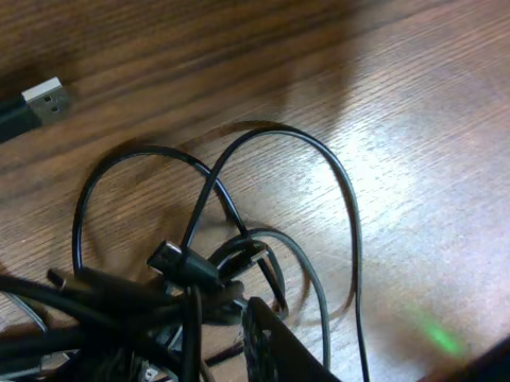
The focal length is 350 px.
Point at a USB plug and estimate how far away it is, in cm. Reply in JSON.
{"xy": [39, 106], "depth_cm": 11.3}
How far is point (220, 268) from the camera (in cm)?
16.6
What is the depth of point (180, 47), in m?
0.129
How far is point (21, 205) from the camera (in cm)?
13.0
